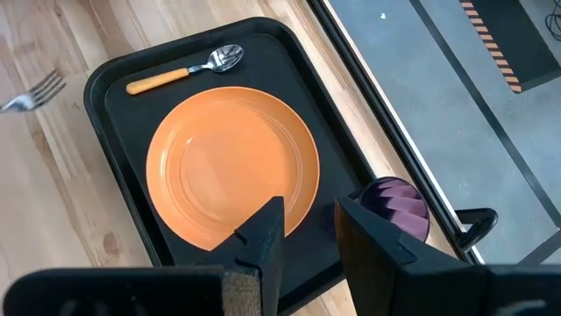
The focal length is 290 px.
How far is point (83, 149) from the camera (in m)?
0.411
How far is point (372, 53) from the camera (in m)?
1.638
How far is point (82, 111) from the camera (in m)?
0.424
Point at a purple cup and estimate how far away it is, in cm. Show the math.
Position in the image: (396, 206)
Opposite edges: (370, 184), (430, 221)
Size in the image = √((430 − 370)² + (221 − 184)²) = 70 px
Actual size ≈ 8.0 cm
Depth = focal length × actual size / size in the image = 290 × 8.0 / 70 = 33.1 cm
